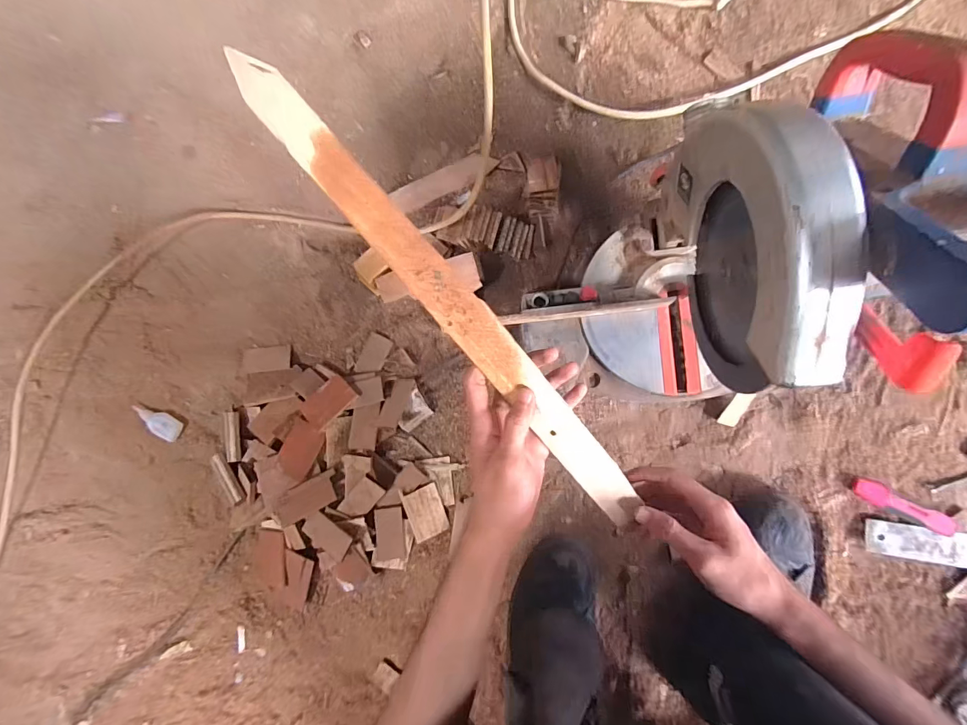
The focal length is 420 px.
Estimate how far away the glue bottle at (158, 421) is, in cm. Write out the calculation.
Edges: (132, 406), (183, 432)
Real size parallel to the image plane ~ 8.8 cm
Size in the image = sqrt((183 - 132)**2 + (432 - 406)**2) = 57 px
Distance = focal length * real size / size in the image = 420 * 8.8 / 57 = 64.8 cm
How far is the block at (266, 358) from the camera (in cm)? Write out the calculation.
Edges: (241, 361), (291, 356)
Real size parallel to the image plane ~ 7.6 cm
Size in the image = sqrt((291 - 241)**2 + (361 - 356)**2) = 50 px
Distance = focal length * real size / size in the image = 420 * 7.6 / 50 = 63.8 cm
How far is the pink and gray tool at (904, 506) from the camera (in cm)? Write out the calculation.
Edges: (851, 482), (955, 533)
Real size parallel to the image plane ~ 13.4 cm
Size in the image = sqrt((955 - 851)**2 + (533 - 482)**2) = 116 px
Distance = focal length * real size / size in the image = 420 * 13.4 / 116 = 48.5 cm
